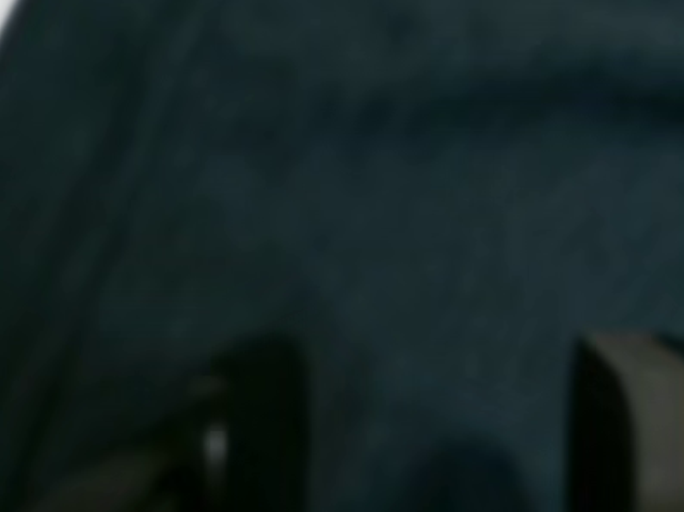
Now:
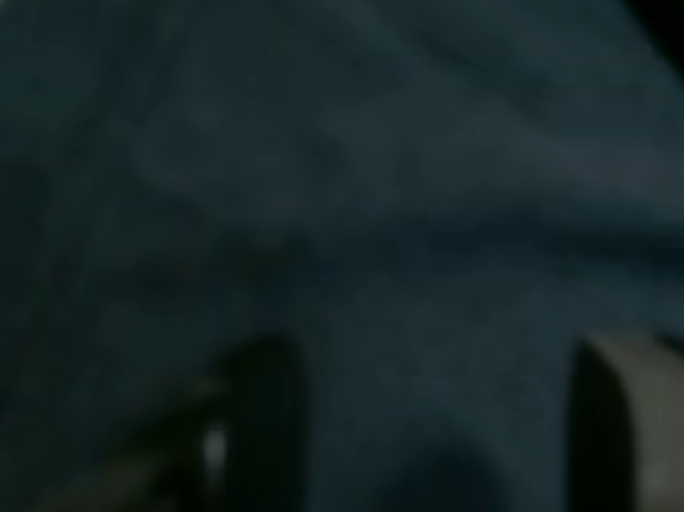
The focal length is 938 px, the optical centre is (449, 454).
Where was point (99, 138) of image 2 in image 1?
out of view
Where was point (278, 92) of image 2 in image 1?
out of view
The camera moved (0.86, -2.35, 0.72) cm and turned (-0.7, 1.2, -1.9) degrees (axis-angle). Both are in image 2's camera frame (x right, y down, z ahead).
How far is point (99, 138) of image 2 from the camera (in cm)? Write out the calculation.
Match in image 1: out of view, so can't triangulate
Depth ≈ 11.1 cm
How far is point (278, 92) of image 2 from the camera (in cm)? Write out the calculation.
Match in image 1: out of view, so can't triangulate
Depth ≈ 12.1 cm
